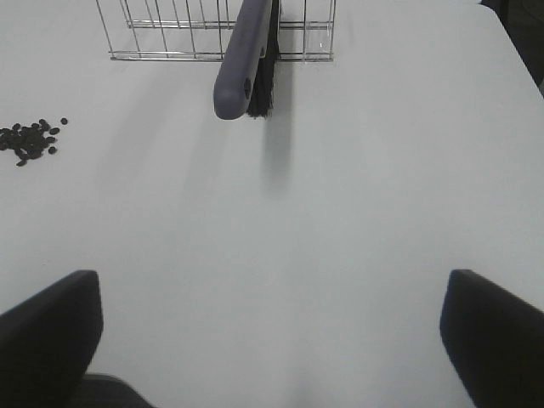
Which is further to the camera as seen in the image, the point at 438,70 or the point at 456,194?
the point at 438,70

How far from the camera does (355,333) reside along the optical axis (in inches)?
13.36

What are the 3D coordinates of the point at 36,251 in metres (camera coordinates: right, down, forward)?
(-0.213, 0.056, 0.388)

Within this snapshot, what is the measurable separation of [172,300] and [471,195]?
30.2 cm

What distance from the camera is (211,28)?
62.0 centimetres

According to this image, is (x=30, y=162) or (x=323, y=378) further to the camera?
(x=30, y=162)

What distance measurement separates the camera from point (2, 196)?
42.7cm

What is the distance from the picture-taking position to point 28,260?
382 mm

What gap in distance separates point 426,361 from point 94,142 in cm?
39.1

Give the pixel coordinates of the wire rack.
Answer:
(169, 34)

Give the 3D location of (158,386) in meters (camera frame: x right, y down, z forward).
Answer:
(-0.084, 0.146, 0.317)

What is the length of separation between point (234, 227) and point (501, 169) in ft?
0.930

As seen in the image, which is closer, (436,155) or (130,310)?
(130,310)

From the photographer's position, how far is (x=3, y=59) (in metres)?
0.568

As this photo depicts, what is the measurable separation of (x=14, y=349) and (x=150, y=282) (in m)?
0.296

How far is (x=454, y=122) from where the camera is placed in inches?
19.28

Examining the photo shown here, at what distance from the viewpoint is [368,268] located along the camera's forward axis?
375mm

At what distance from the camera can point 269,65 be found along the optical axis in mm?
516
